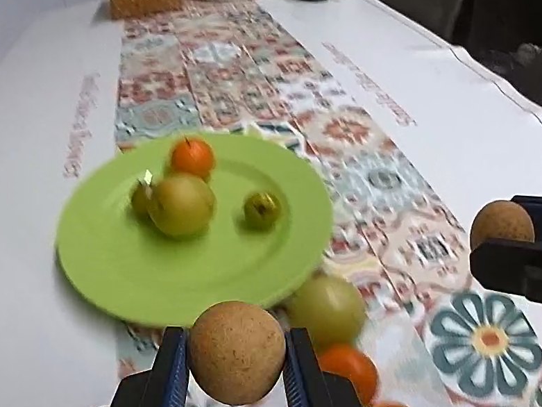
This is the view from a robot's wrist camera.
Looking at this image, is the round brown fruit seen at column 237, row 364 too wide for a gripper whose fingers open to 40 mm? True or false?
False
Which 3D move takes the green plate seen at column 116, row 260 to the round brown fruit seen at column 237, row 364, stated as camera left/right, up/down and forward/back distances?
91 mm to the right, 12 mm down, 209 mm back
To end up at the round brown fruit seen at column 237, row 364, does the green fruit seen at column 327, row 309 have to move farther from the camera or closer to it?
Closer
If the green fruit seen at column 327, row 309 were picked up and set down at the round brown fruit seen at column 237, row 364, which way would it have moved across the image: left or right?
Left
